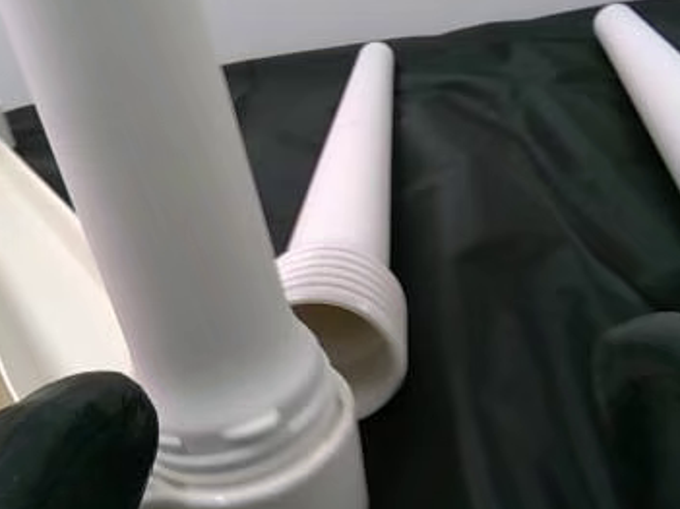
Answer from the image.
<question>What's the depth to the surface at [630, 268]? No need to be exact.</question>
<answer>The distance between the lens and the surface at [630, 268] is 28cm.</answer>
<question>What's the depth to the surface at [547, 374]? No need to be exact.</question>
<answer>The distance between the lens and the surface at [547, 374] is 23cm.</answer>
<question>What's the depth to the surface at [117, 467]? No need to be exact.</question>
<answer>The distance between the lens and the surface at [117, 467] is 8cm.</answer>
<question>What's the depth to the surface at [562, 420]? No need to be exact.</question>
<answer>The distance between the lens and the surface at [562, 420] is 21cm.</answer>
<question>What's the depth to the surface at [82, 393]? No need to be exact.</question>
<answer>The distance between the lens and the surface at [82, 393] is 9cm.</answer>
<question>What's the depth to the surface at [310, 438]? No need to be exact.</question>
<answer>The distance between the lens and the surface at [310, 438] is 17cm.</answer>
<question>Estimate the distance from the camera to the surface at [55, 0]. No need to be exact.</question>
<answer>The surface at [55, 0] appears at a camera distance of 13cm.</answer>
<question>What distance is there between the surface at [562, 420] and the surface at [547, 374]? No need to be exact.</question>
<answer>The surface at [547, 374] lies at a distance from the surface at [562, 420] of about 2cm.</answer>
